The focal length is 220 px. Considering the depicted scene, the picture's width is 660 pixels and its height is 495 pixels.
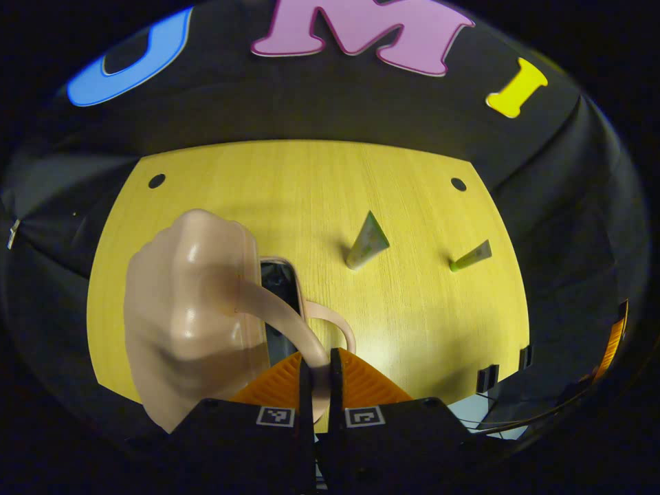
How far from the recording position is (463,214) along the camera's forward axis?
1.751 ft

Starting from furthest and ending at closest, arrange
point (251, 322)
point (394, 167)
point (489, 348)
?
point (394, 167) > point (489, 348) > point (251, 322)

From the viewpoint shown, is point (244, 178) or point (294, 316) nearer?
point (294, 316)

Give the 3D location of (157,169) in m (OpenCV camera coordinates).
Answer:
(-0.491, -0.260, 0.450)

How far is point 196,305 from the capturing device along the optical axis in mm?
103

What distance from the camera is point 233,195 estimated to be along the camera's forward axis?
453 millimetres

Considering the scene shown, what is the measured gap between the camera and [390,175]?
536 mm

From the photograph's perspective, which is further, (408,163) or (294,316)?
(408,163)

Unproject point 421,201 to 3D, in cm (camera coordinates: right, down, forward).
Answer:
(23.3, -13.3, 51.7)

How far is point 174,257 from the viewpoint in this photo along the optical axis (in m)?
0.105

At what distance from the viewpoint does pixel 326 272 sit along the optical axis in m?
0.406

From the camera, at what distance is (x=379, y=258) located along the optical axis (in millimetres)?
433

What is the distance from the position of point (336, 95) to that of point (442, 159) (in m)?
0.454

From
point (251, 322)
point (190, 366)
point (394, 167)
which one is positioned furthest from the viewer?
point (394, 167)

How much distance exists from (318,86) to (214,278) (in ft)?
1.439

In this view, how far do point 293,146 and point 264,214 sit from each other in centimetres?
25.5

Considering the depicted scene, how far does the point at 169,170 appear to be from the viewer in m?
0.455

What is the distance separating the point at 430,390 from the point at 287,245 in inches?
17.74

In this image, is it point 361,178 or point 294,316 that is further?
point 361,178

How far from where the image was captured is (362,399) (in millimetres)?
76

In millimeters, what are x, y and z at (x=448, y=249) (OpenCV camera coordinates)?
(281, 3, 468)

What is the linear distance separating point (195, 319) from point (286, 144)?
1.875 ft

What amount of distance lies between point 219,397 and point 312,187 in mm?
476
